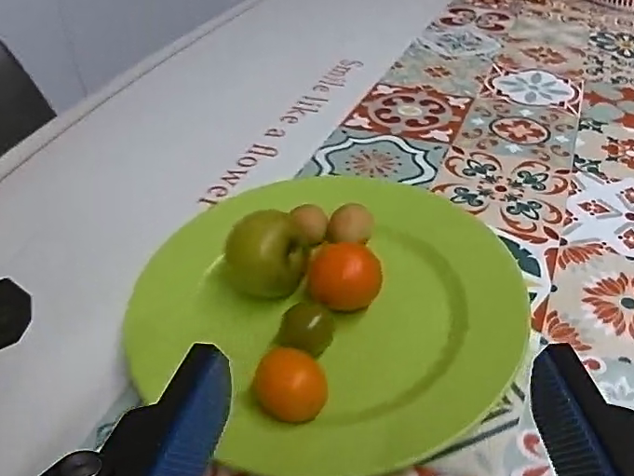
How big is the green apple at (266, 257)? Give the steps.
True size ≈ 4.8 cm
Endpoints: (266, 210), (266, 297)
Size in the image = 297 - 210 = 87 px
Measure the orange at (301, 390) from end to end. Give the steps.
True size ≈ 3.5 cm
Endpoints: (257, 369), (325, 402)
Size in the image = √((325 - 257)² + (402 - 369)²) = 76 px
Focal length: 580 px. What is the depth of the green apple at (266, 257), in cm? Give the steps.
Depth = focal length · true size / size in the image = 580 · 4.8 / 87 = 32.0 cm
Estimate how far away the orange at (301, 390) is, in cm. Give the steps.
Depth = focal length · true size / size in the image = 580 · 3.5 / 76 = 26.7 cm
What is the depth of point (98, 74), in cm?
115.3
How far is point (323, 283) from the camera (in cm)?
29.8
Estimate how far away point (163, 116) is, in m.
0.522
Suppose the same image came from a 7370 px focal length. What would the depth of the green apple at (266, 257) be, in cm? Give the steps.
Depth = focal length · true size / size in the image = 7370 · 4.8 / 87 = 406.6 cm
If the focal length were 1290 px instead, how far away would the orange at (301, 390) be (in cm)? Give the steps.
Depth = focal length · true size / size in the image = 1290 · 3.5 / 76 = 59.4 cm
